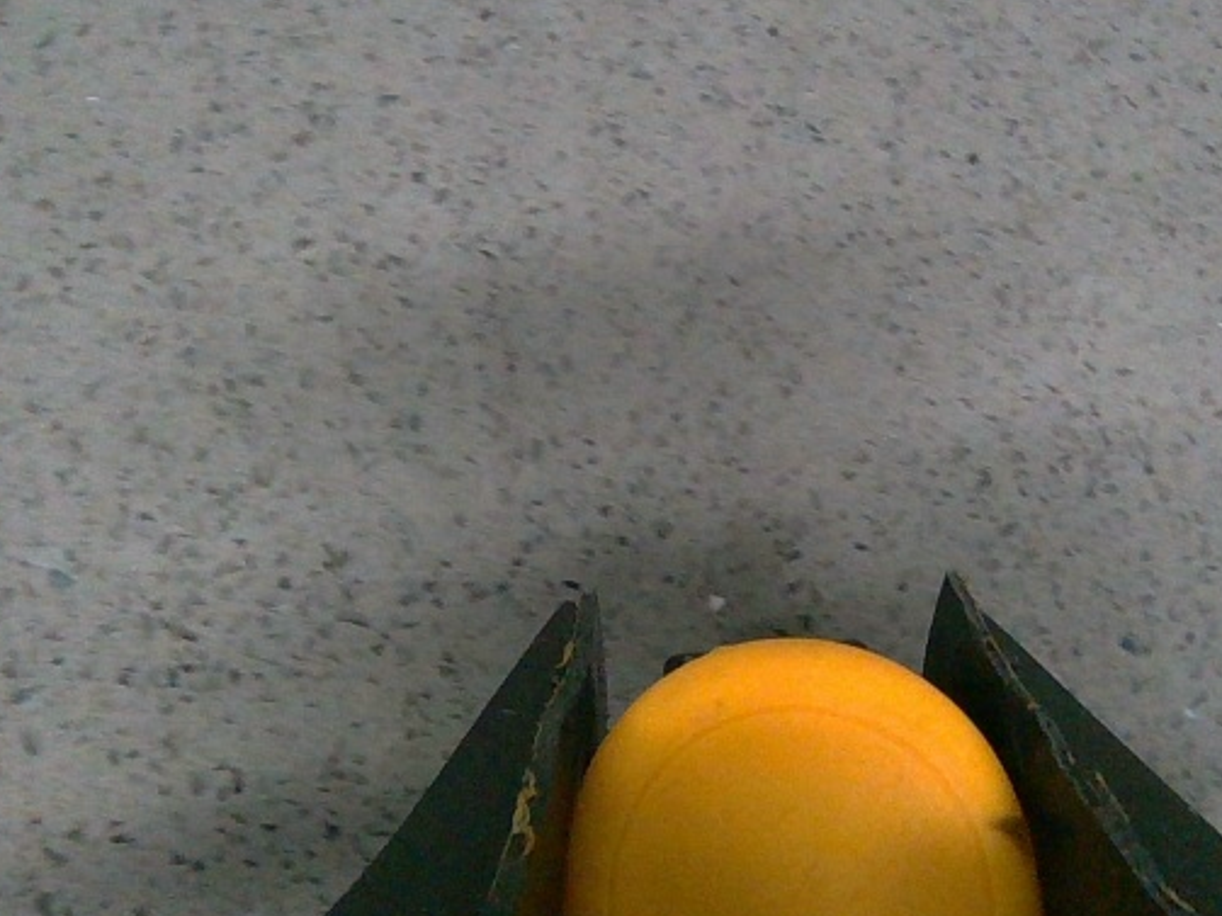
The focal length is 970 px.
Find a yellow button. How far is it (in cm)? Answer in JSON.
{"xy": [800, 820], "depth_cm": 7.4}
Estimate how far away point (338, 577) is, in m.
0.147
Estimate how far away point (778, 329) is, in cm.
17.1
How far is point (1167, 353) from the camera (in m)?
0.180
